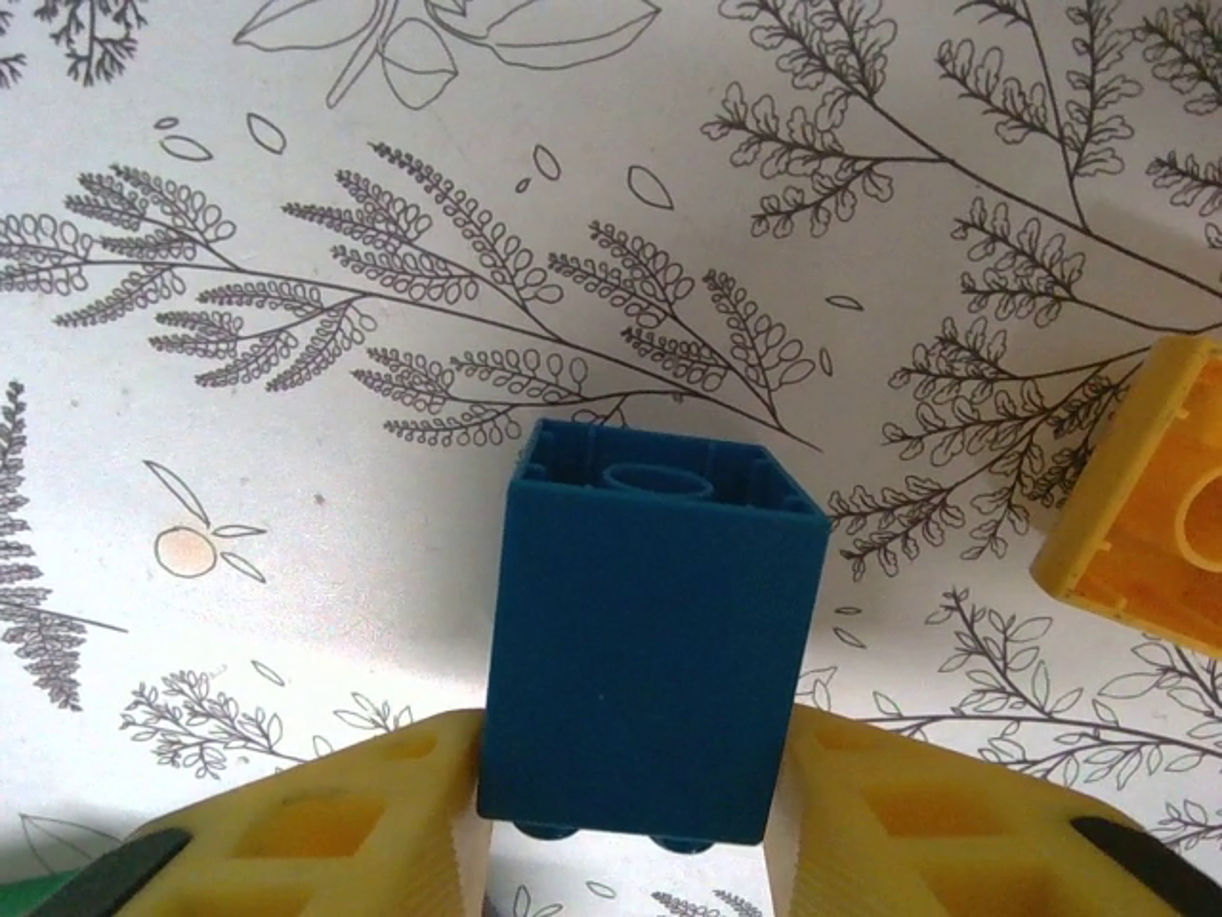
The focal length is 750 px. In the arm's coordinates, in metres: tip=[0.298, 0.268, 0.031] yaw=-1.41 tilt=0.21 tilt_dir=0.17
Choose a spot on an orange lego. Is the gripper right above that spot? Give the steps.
Orange lego: pixel (1146, 491)
Where the gripper would land: (626, 742)
Offset right in the picture: about 0.059 m
Offset up in the picture: about 0.033 m
Picture right, in the arm's axes = (cos(yaw), sin(yaw)) = (cos(-1.41), sin(-1.41)) = (0.160, -0.987)
Picture up, in the arm's axes = (-sin(yaw), cos(yaw)) = (0.987, 0.160)
Move = offset right * picture right + offset up * picture up = 0.059 * (0.160, -0.987) + 0.033 * (0.987, 0.160) = (0.042, -0.053) m
Target = tip + move = (0.298, 0.268) + (0.042, -0.053) = (0.340, 0.215) m
Length of the move = sqrt(0.042^2 + (-0.053)^2) = 0.068 m
Lined up (within 0.02 m)? 0.068 >= 0.02, so no
